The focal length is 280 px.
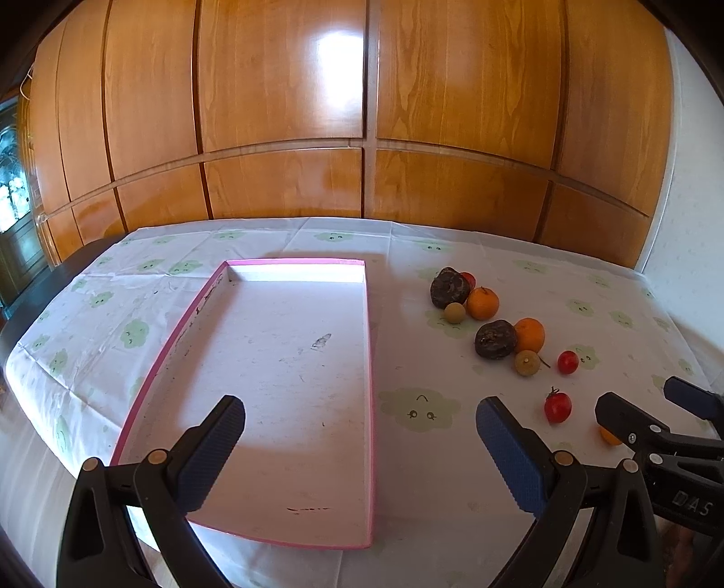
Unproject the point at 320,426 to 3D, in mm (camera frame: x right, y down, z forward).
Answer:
(-30, 85, 200)

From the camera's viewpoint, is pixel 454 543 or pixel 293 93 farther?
pixel 293 93

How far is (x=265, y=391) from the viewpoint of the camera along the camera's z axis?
22.1 centimetres

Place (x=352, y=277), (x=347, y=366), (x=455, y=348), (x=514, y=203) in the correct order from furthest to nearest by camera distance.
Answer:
(x=514, y=203), (x=352, y=277), (x=455, y=348), (x=347, y=366)

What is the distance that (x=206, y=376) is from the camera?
22.6 cm

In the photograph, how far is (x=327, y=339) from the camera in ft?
0.90

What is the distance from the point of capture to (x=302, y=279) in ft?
1.15

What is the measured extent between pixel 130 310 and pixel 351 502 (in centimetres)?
38.9

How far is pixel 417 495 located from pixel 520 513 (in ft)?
0.27

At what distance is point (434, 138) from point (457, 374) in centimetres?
43.1

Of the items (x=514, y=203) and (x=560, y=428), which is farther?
(x=514, y=203)

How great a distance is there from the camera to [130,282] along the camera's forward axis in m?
0.36

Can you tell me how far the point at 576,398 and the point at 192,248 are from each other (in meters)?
0.62

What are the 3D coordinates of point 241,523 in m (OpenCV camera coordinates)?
(-0.078, 0.138, 0.134)

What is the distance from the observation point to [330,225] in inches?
19.88

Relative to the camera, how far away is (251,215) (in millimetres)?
578

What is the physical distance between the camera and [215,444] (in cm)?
7.7
